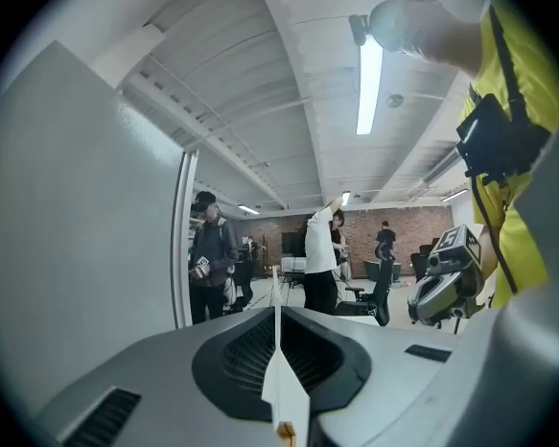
The depth at point (x=263, y=301) is 9.8 feet.
Straight-line distance, point (x=360, y=276) to point (x=269, y=152): 15.4 feet.
Seen from the camera, point (x=179, y=317) lies at a depth of 1.1 feet.
Point (x=361, y=239) has a depth from the camera of 15.1 feet.
Point (x=405, y=238) sits 13.5 feet from the camera.
Relative to the camera, point (x=360, y=276) sits at a depth of 14.5 feet.
Point (x=183, y=304) appears at a camera distance of 1.2 feet.
Point (x=269, y=152) is at a depth of 9.0 feet.
